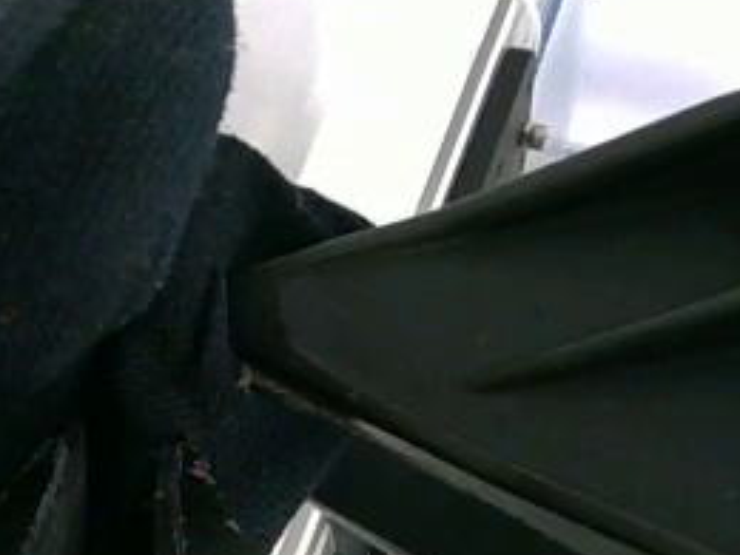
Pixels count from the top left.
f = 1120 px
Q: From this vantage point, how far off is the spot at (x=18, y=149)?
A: Somewhere near 100 mm.
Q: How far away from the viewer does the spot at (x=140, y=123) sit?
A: It's roughly 115 mm from the lens.
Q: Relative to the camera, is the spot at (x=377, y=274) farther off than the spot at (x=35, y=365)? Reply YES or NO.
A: YES
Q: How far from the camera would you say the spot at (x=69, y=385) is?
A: It's roughly 123 mm from the lens.
